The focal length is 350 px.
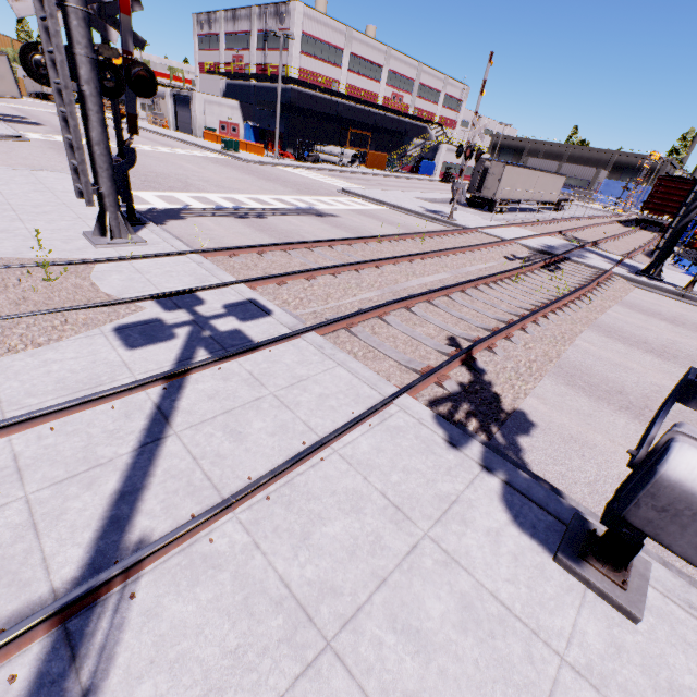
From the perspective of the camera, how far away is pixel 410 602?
109 inches

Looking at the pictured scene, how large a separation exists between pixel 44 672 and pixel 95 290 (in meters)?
5.78

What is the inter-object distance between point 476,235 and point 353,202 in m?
8.16

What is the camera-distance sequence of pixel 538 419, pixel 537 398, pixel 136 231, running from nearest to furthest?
pixel 538 419 → pixel 537 398 → pixel 136 231

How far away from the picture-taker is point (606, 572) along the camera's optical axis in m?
3.12

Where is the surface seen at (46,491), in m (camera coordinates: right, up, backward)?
(-2.64, -1.25, -3.05)

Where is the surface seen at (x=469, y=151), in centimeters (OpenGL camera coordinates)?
(633, 1024, -1816)

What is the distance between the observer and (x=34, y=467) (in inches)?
127

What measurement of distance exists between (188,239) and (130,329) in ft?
19.7

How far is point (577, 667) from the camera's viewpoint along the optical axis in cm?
258

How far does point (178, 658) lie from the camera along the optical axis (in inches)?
89.2

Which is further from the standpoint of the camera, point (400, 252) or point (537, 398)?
point (400, 252)

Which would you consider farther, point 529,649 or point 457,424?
point 457,424

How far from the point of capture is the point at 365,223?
54.7 feet

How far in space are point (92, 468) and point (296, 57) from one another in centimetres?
5148

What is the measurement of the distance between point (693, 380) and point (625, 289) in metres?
14.5

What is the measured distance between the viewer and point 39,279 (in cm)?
618

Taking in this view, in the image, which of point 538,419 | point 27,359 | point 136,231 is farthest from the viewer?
point 136,231

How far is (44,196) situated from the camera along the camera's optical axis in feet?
35.4

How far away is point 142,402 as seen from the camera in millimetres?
4129

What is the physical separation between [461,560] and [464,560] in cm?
3

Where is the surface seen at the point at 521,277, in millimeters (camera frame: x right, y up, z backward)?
(6083, 2514, -12281)
